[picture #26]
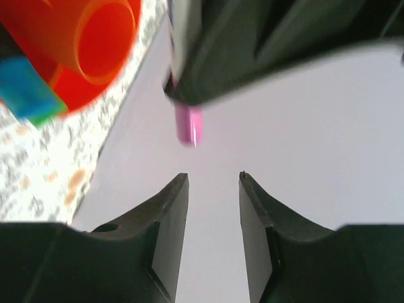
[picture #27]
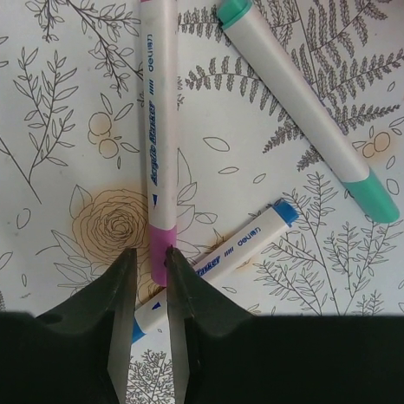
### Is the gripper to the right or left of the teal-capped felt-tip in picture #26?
Right

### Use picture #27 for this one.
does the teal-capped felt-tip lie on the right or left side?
Right

